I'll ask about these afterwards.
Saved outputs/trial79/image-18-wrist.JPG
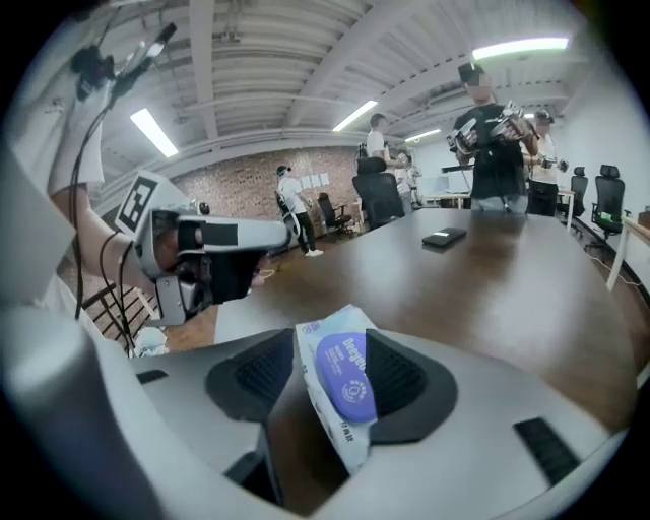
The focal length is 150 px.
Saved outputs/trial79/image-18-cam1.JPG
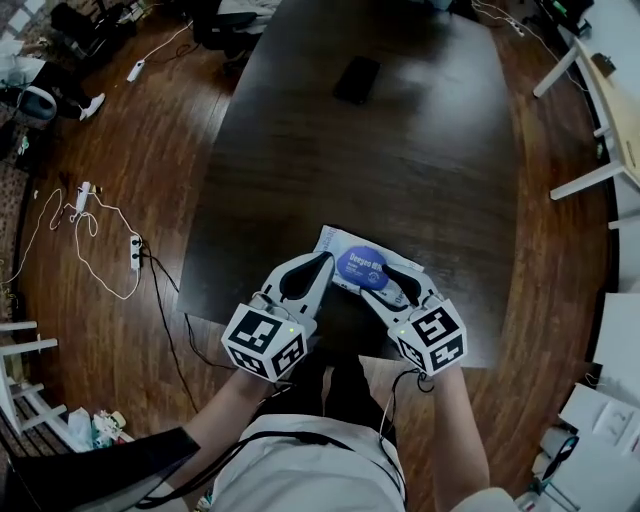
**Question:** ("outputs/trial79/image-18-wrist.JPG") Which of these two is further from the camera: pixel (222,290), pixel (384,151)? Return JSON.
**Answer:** {"answer": "pixel (384,151)"}

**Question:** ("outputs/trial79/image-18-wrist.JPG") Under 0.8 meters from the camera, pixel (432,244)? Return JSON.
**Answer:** {"answer": true}

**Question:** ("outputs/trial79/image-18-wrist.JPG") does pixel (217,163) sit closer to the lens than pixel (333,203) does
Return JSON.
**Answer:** {"answer": true}

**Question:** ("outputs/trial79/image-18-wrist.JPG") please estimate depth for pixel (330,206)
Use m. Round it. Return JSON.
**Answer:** {"answer_m": 3.6}

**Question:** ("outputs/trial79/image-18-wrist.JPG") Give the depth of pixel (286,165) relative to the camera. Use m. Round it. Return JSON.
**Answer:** {"answer_m": 3.3}

